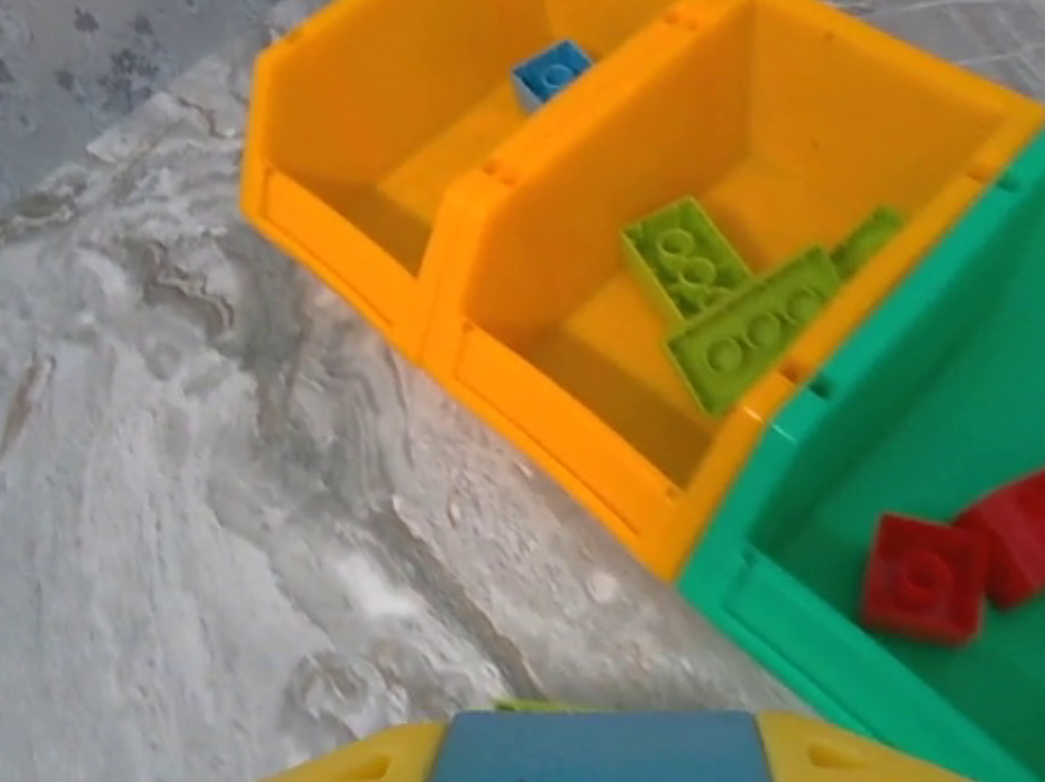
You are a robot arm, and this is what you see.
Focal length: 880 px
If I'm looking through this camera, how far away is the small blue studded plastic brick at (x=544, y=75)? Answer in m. Approximately 0.380 metres.
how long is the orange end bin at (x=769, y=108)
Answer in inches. Approximately 7.2 inches.
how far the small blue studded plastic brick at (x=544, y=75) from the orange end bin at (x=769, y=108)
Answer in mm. The distance is about 102 millimetres.
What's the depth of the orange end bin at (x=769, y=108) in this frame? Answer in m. Roughly 0.341 metres from the viewpoint.
